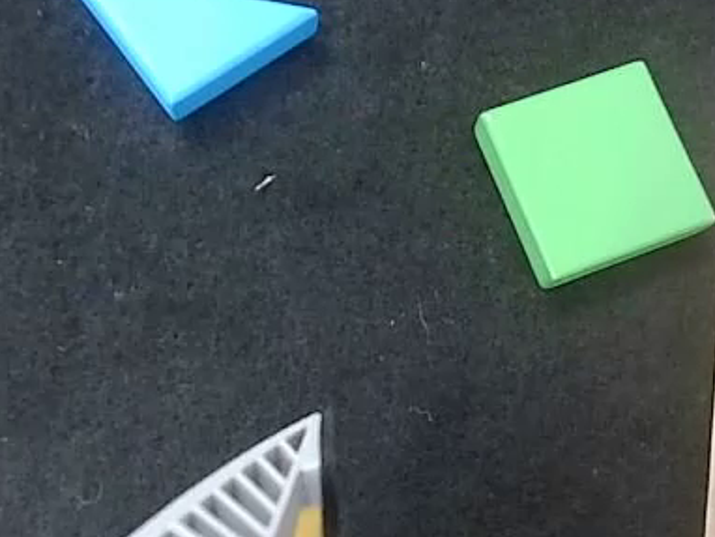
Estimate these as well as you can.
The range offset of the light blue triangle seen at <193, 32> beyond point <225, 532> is 6.2 cm.
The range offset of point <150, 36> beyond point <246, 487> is 5.2 cm.
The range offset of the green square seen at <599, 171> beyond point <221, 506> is 5.2 cm.
